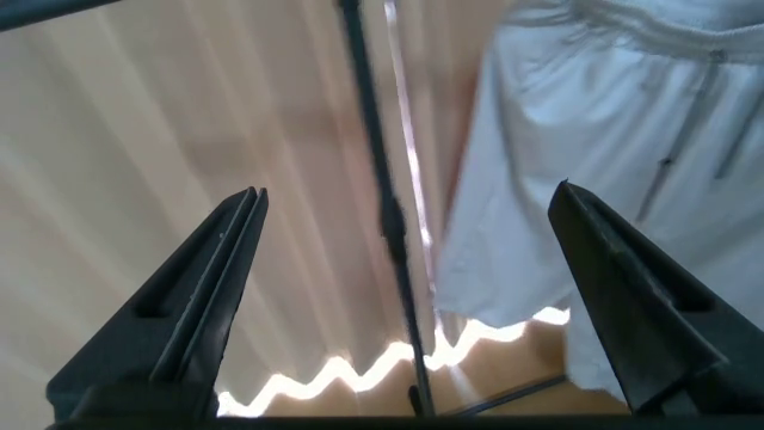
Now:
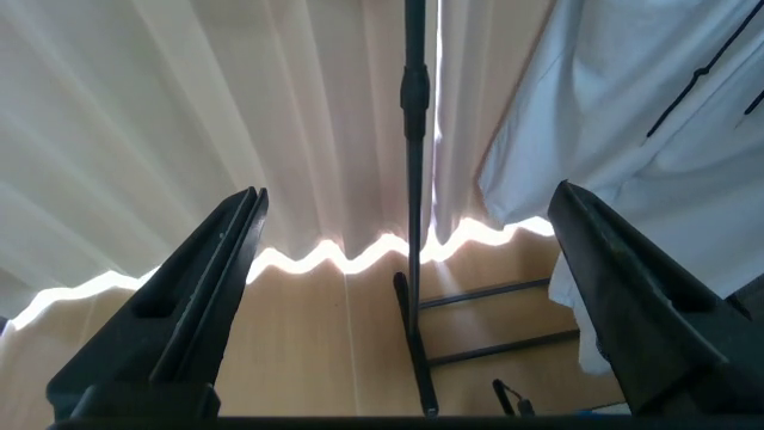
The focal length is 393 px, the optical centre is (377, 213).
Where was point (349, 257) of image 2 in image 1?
[359, 372]
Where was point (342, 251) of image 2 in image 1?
[351, 366]
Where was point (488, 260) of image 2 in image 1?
[505, 359]
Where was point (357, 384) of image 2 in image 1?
out of view
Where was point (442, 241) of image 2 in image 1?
[452, 343]
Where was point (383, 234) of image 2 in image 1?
[391, 343]
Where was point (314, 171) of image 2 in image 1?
[314, 291]
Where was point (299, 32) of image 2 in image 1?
[286, 171]
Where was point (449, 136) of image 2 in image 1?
[440, 242]
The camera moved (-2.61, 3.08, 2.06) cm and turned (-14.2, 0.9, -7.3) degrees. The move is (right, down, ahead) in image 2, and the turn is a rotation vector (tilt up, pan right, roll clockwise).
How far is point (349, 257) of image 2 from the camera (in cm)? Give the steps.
In image 1: (359, 372)
Lens distortion: small
Without the rotation = (359, 372) rotated by (14.2, -0.9, 7.3) degrees = (341, 264)
Disparity in x = 341 - 349 = -8 px, too small to triangulate
Depth by eye ≈ 123.0 cm
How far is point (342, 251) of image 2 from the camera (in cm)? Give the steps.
In image 1: (351, 366)
Lens distortion: small
Without the rotation = (351, 366) rotated by (14.2, -0.9, 7.3) degrees = (334, 258)
Disparity in x = 334 - 342 = -8 px, too small to triangulate
Depth by eye ≈ 123.4 cm
